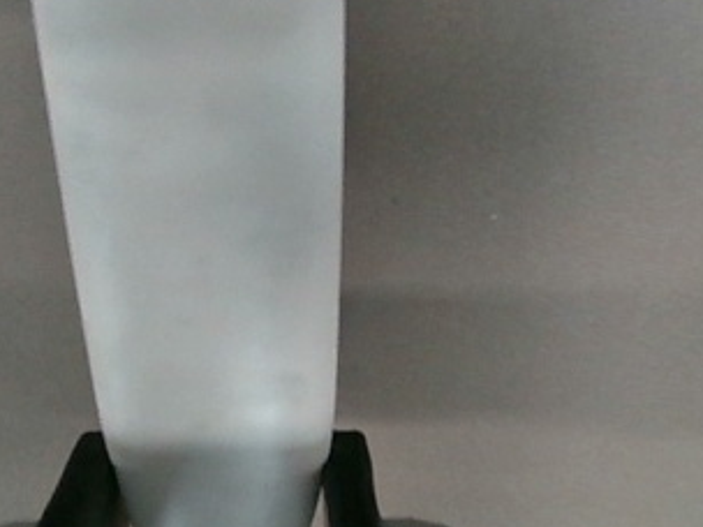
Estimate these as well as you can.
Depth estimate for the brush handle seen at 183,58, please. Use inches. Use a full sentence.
Relative to the camera, the brush handle seen at 183,58 sits at a depth of 4.6 in.
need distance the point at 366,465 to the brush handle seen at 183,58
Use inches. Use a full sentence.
The distance separating the point at 366,465 and the brush handle seen at 183,58 is roughly 2.9 in.
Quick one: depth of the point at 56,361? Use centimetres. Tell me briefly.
The point at 56,361 is at a depth of 19.0 cm.
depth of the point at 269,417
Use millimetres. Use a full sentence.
Seen from the camera, the point at 269,417 lies at a depth of 147 mm.
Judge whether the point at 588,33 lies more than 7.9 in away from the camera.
No.
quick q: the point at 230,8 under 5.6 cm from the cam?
No.
